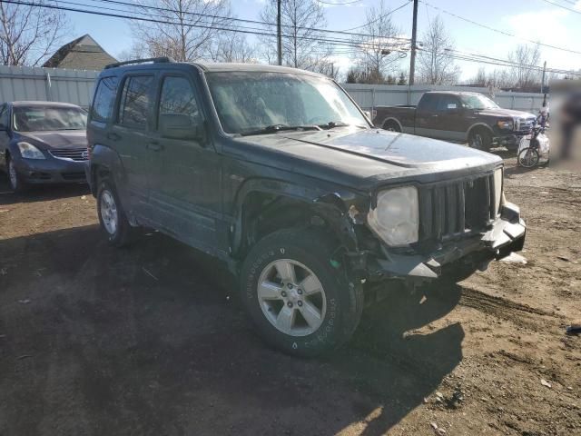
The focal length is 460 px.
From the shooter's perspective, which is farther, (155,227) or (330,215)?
(155,227)

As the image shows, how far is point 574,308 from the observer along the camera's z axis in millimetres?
3961

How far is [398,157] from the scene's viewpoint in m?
3.21

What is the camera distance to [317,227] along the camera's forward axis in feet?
10.5

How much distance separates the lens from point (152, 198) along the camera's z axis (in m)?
4.64

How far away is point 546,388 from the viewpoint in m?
2.88

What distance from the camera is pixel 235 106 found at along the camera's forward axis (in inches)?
155

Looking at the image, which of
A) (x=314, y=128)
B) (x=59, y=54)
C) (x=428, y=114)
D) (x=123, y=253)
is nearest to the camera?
(x=314, y=128)

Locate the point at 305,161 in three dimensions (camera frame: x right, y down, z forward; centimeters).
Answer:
(10, -38, 311)

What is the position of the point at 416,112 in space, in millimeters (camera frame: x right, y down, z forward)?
(4442, -3737, 16312)

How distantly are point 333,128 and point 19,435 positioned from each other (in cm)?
327

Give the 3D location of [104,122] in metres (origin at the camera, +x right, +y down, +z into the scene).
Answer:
(-2.18, -1.12, 5.41)

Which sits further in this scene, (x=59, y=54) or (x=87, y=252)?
(x=59, y=54)

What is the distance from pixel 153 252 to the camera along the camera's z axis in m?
5.59

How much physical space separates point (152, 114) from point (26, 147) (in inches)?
215

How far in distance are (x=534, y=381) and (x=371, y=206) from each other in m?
1.55

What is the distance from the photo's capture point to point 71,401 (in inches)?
112

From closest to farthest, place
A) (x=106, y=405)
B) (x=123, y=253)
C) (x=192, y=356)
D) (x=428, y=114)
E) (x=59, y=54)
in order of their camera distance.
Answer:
(x=106, y=405) → (x=192, y=356) → (x=123, y=253) → (x=428, y=114) → (x=59, y=54)

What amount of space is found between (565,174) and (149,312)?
33.5 ft

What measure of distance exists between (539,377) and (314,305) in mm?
1525

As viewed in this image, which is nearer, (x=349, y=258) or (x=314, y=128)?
(x=349, y=258)

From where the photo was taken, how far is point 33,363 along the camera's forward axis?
3271 millimetres

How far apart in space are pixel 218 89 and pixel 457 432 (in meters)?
3.09
